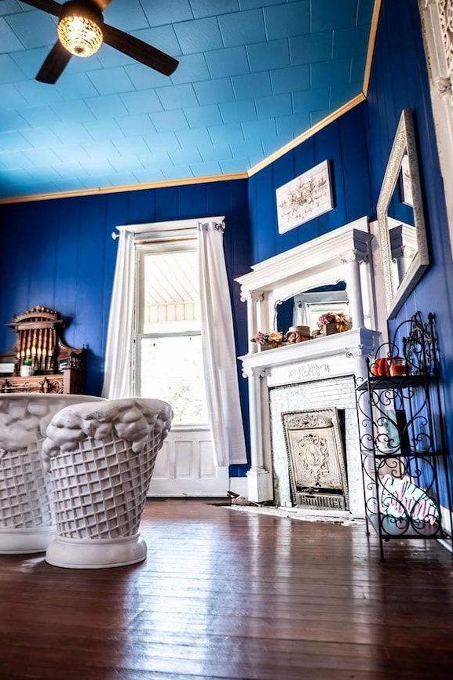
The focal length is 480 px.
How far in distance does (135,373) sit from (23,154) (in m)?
2.55

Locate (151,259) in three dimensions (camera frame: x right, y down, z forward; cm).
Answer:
(-87, -93, 552)

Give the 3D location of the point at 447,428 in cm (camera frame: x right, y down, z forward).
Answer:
(98, 39, 214)

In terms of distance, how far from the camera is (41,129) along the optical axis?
4.53 m

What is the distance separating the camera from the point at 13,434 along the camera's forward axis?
218 centimetres

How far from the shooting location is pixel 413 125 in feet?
8.00

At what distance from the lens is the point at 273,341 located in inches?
171

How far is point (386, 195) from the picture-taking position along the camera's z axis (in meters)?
3.20

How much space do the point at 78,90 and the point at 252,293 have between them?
7.77ft

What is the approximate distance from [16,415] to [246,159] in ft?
12.6

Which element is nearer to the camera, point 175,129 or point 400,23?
point 400,23

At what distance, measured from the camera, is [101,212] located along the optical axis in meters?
5.58

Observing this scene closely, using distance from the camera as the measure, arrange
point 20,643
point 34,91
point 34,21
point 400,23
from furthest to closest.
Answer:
point 34,91, point 34,21, point 400,23, point 20,643

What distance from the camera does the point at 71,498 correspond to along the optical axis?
1.96m

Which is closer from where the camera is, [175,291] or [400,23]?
[400,23]

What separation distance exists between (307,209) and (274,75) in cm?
116

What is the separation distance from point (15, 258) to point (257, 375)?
3.27m

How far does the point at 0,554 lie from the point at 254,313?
3157mm

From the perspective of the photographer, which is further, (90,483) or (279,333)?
(279,333)

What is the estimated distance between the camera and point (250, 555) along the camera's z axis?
2.12m

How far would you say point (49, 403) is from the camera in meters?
2.26

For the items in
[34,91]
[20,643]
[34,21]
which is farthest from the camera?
[34,91]

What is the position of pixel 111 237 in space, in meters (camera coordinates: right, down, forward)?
(-1.32, -1.18, 5.48)
